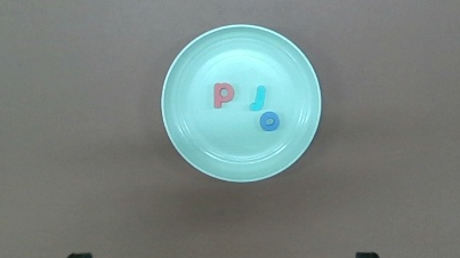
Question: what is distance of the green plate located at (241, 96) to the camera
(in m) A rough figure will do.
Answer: 0.56 m.

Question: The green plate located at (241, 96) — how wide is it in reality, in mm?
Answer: 198 mm.

